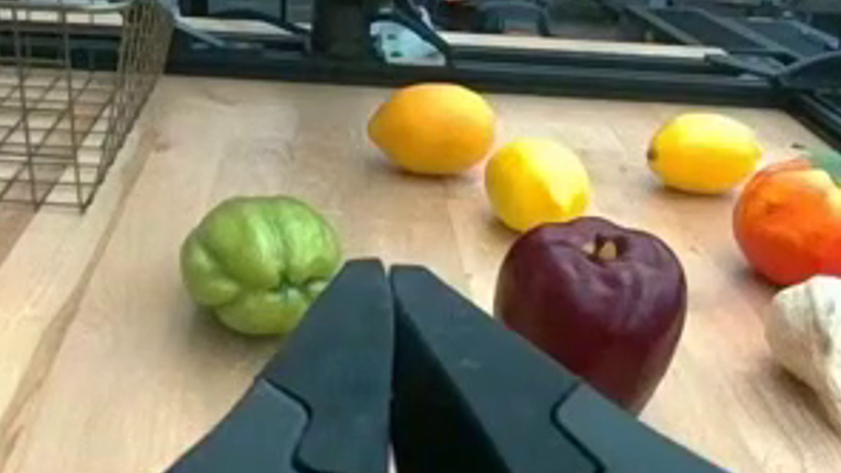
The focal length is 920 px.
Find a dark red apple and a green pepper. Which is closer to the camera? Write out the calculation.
Dark red apple: at (594, 277), depth ~ 33.1 cm
Green pepper: at (258, 255), depth ~ 38.7 cm
Comparison: 33.1 < 38.7
Closer: dark red apple
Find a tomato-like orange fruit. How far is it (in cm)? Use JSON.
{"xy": [822, 217], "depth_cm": 45.1}
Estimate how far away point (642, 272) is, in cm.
33.3
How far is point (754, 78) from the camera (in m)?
0.770
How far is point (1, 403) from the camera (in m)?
0.362
